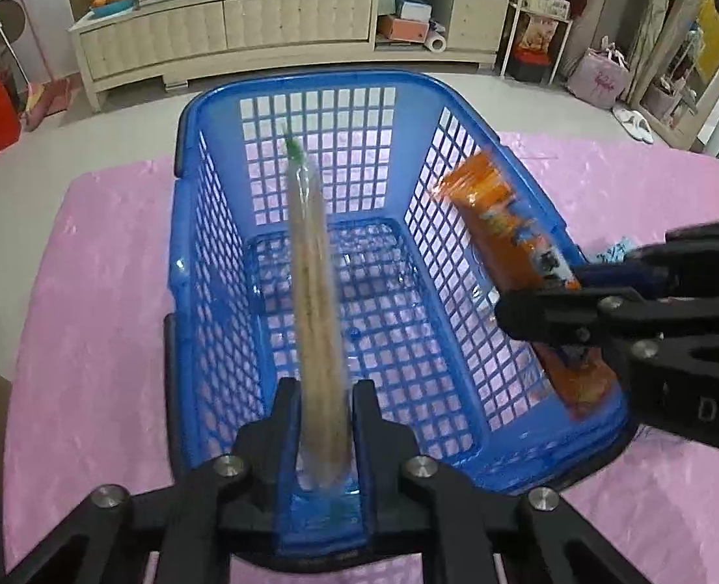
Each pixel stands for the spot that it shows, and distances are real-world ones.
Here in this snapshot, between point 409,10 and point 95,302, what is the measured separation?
1447mm

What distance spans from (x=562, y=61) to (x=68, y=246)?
1.89m

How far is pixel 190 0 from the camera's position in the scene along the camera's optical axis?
932 mm

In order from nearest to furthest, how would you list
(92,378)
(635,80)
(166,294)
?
1. (92,378)
2. (166,294)
3. (635,80)

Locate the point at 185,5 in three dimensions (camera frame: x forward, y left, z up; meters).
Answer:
(0.941, 0.536, 0.920)

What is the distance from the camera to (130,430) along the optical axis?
20.1cm

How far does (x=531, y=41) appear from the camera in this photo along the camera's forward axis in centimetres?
130.0

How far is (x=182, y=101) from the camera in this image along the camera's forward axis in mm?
1146

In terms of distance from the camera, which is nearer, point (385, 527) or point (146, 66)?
point (385, 527)

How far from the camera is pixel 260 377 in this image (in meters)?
0.23

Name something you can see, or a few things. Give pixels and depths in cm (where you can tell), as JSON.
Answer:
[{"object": "cream cabinet", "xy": [253, 23], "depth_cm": 107.4}, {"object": "blue plastic basket", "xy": [203, 212]}]

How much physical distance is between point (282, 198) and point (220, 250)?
0.300ft

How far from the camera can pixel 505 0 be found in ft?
3.85

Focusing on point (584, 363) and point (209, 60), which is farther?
point (209, 60)

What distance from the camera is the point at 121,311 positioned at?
24.6cm

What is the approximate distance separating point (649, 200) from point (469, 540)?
50.7 centimetres

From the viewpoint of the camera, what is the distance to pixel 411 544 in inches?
2.46

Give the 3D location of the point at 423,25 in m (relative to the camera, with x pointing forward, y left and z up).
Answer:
(1.237, -0.262, 0.988)
